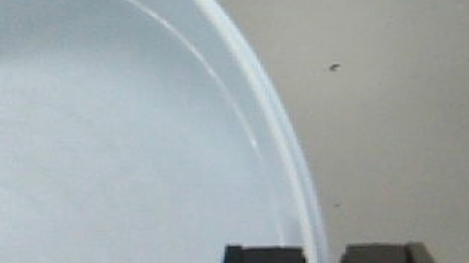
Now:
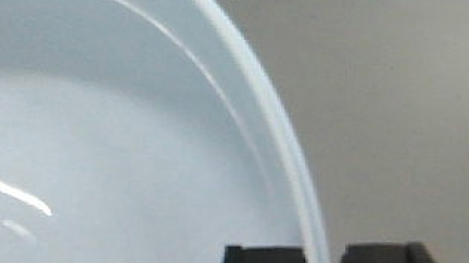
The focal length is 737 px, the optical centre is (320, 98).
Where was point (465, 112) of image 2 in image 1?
[300, 93]
